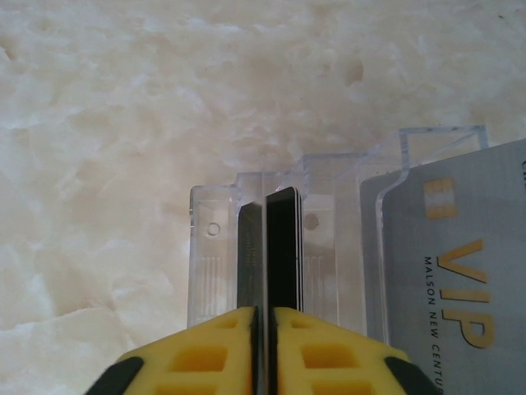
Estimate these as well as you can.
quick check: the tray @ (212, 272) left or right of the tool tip left
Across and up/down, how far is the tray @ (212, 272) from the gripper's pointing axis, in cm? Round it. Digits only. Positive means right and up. (-3, -4)
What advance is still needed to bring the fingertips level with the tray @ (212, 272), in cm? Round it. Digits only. 7
